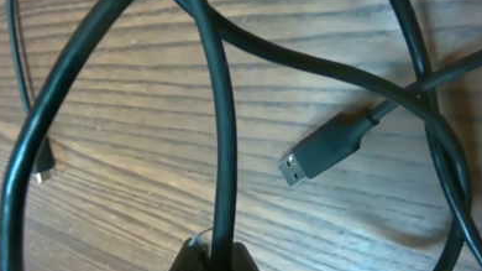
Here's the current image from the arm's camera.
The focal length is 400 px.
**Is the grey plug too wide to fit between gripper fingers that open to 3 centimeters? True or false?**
False.

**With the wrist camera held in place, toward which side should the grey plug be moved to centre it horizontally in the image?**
Left.

